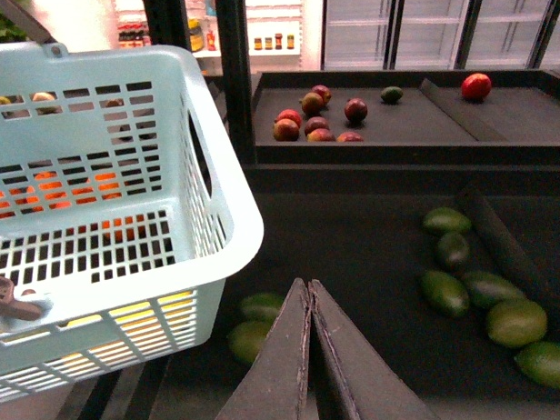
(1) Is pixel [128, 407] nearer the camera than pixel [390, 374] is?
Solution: no
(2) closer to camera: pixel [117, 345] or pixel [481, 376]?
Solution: pixel [117, 345]
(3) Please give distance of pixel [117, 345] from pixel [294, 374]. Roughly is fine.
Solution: roughly 10 inches
